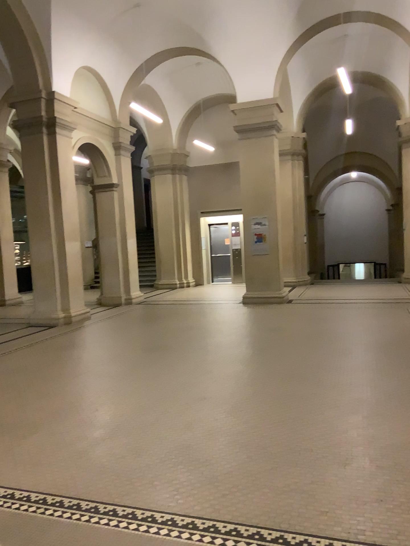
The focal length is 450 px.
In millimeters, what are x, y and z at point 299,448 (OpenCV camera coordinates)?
(694, 1324, 3312)

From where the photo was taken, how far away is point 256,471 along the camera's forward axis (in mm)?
3021

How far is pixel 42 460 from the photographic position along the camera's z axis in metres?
3.34

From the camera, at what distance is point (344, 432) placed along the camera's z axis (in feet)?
11.5

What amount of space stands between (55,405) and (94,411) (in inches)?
18.8

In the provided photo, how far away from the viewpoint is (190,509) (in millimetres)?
2621

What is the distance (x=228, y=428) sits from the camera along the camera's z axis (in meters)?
3.72

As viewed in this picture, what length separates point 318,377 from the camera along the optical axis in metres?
4.83

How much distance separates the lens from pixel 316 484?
2826mm

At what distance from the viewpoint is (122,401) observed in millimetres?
4453

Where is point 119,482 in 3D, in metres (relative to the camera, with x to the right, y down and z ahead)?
(-0.55, 1.41, 2.97)

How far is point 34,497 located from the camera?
2.85 meters

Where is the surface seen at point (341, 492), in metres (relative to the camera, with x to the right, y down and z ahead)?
(0.83, 1.36, 2.72)

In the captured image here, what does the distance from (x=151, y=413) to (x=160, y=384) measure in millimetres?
800
